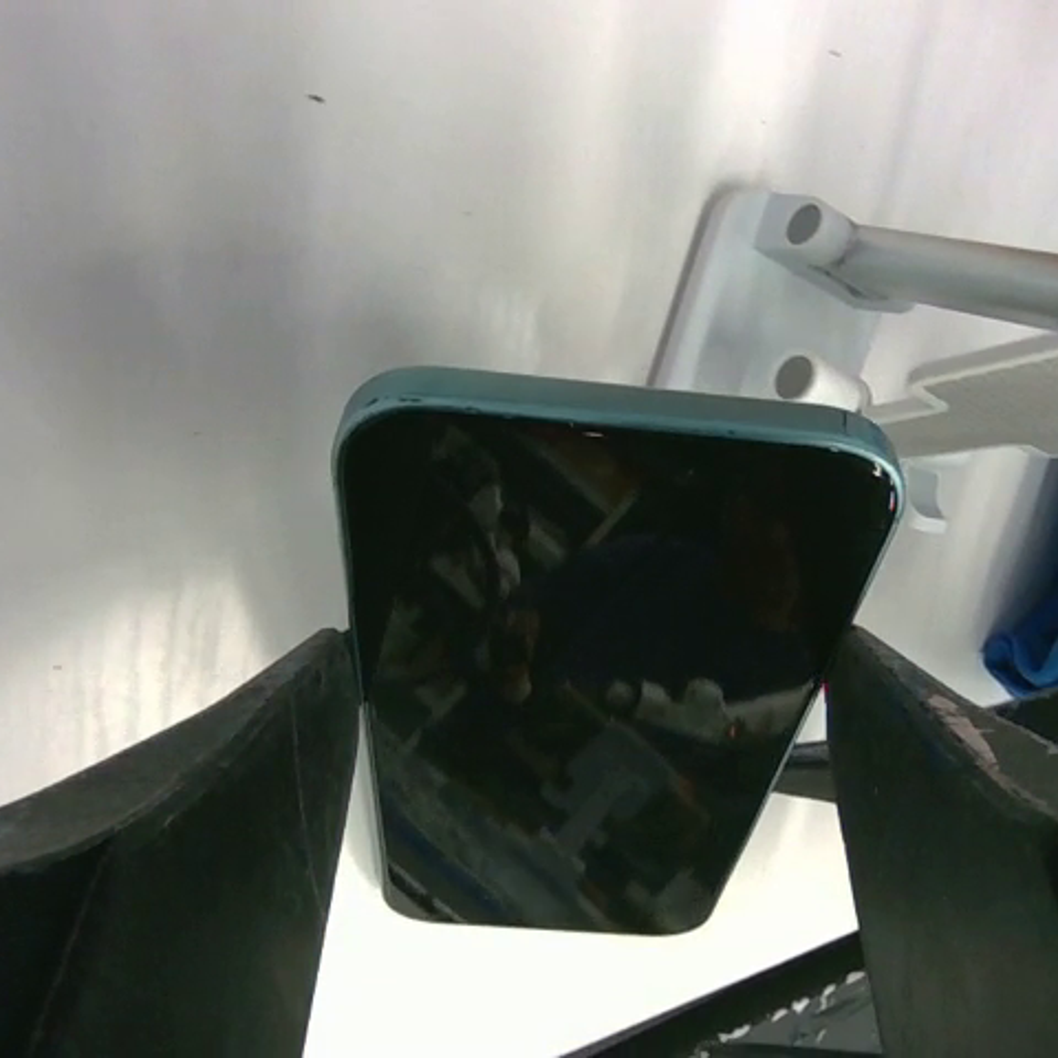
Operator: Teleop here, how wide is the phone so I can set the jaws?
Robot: Approximately 0.068 metres.
